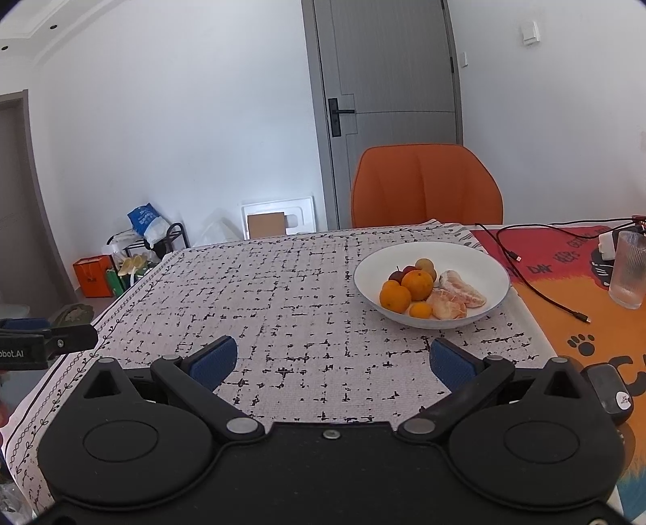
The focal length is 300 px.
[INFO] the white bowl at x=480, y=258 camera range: 40.0 cm
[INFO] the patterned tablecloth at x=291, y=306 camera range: 41.2 cm
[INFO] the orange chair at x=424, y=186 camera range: 88.3 cm
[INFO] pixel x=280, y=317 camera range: 39.3 cm
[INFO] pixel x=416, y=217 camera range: 88.5 cm
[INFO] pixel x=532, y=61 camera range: 73.2 cm
